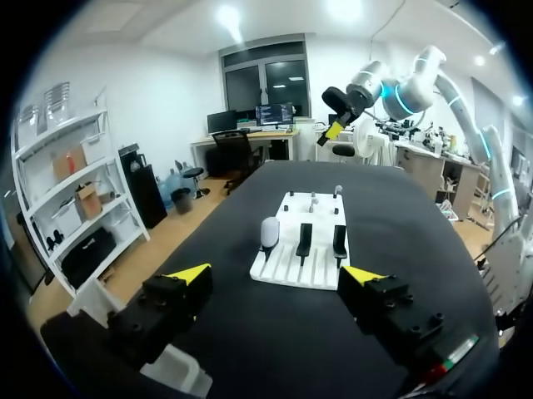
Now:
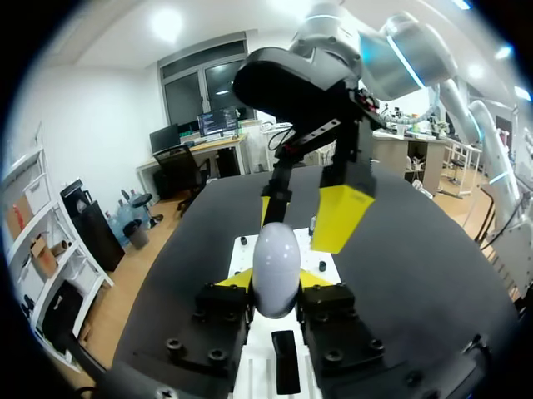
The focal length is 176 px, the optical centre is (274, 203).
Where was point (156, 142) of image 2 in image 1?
[214, 124]
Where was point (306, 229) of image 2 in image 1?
[332, 195]
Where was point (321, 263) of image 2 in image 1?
[336, 208]
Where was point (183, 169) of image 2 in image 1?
[239, 151]
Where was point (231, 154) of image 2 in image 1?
[284, 146]
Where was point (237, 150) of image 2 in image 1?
[289, 143]
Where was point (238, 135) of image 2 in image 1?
[292, 130]
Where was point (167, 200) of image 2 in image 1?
[216, 178]
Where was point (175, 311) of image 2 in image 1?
[238, 224]
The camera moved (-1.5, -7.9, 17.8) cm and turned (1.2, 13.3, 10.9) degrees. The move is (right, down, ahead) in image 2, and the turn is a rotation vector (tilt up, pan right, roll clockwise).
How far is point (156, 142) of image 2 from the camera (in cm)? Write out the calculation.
Same point in image 1: (214, 124)
Lens distortion: too large to triangulate
Estimated depth ≈ 218.3 cm
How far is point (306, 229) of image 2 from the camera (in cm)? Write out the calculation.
Same point in image 1: (332, 195)
Lens distortion: small
Corrected for the turn = (332, 195) rotated by (-1.2, -13.3, -10.9) degrees = (287, 192)
Shift in y = 192 - 229 = -37 px
Pixels from centre = 192 - 203 = -11 px
Depth = (focal length × move down - pixels from centre × move ahead) / shift = (176 × (-7.9) - (-11) × 17.8) / (-37) = (-1390.4 - (-195.8)) / (-37) = -1194.6 / (-37) = 32.3 cm
